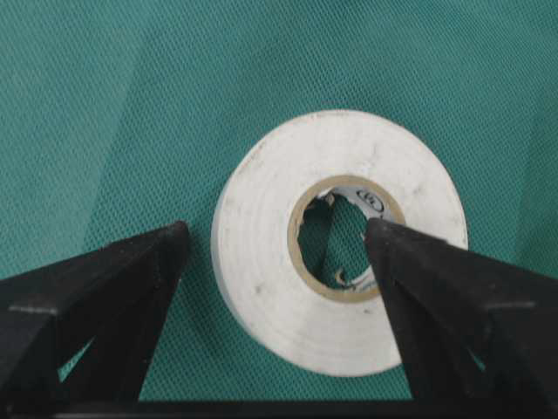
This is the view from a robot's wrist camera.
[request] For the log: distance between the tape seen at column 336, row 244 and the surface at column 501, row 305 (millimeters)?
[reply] 94 mm.
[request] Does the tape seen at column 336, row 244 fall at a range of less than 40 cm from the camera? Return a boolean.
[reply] True
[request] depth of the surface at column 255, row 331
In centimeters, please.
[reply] 15.4 cm.
